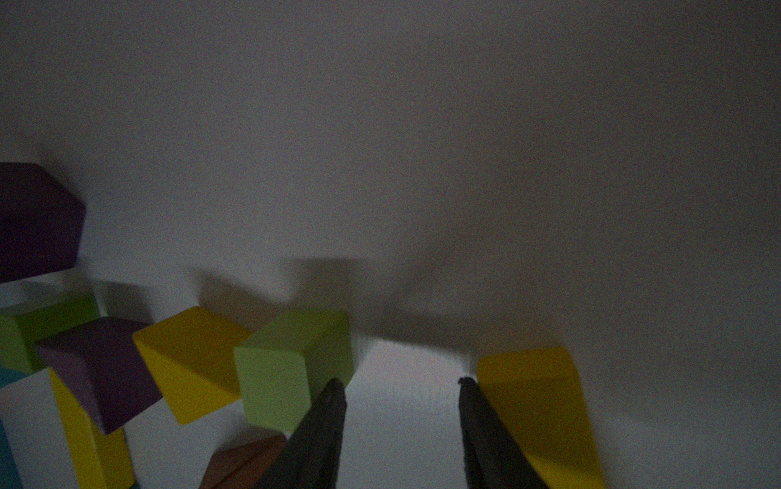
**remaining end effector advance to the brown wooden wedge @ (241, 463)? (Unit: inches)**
0.5 inches.

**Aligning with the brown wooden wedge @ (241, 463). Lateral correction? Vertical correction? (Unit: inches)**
3.1 inches to the left, 2.7 inches down.

